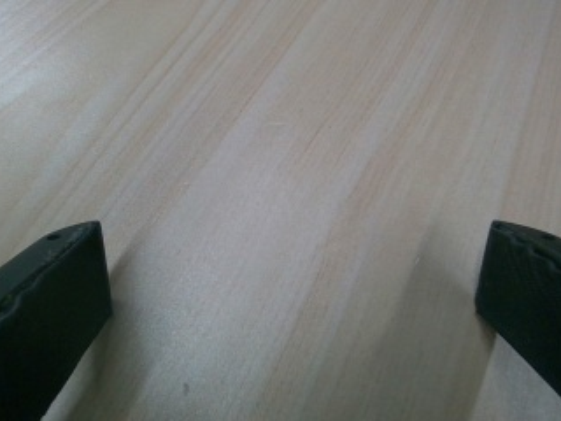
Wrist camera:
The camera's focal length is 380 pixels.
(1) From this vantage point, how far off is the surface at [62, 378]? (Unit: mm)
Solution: 67 mm
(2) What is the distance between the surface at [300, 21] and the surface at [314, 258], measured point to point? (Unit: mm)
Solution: 96 mm
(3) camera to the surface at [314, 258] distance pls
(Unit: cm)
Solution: 10.4 cm
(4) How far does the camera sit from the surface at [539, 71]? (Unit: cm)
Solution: 14.2 cm
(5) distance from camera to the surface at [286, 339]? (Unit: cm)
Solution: 9.4 cm
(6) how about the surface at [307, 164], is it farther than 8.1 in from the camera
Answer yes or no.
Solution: no
